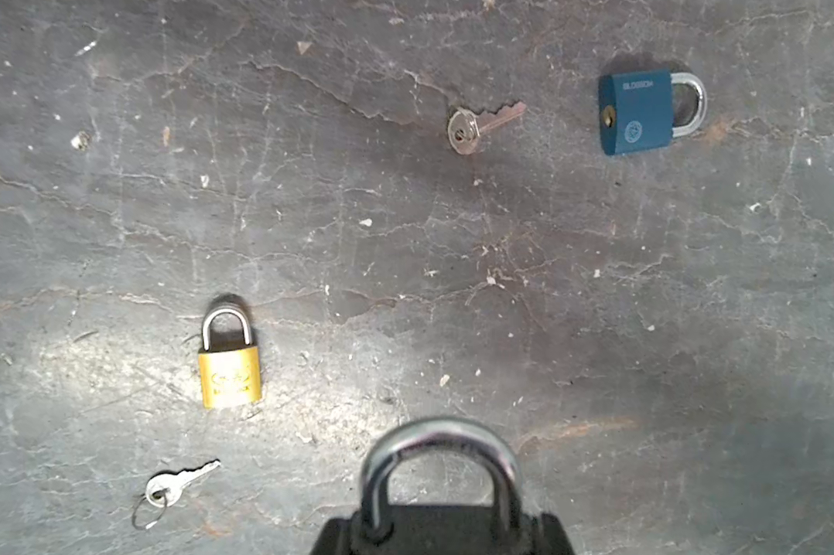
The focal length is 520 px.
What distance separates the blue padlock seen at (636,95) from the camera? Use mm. 259mm
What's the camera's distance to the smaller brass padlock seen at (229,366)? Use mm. 226mm
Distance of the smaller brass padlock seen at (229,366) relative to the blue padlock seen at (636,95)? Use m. 0.23m
